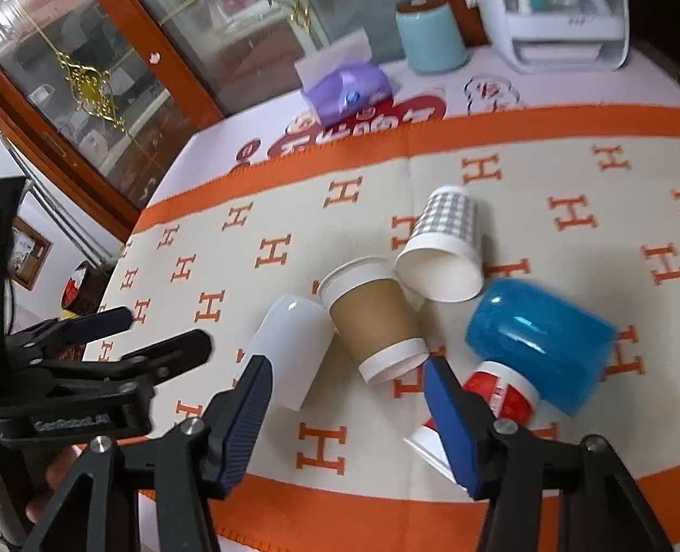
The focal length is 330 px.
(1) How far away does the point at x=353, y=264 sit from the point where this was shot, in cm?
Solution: 25.3
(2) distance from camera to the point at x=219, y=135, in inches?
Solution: 27.6
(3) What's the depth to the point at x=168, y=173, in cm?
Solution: 71.8
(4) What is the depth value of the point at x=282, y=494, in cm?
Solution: 24.5
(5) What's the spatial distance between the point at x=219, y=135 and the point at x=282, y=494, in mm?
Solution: 738
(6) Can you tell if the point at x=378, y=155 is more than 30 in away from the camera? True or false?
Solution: false
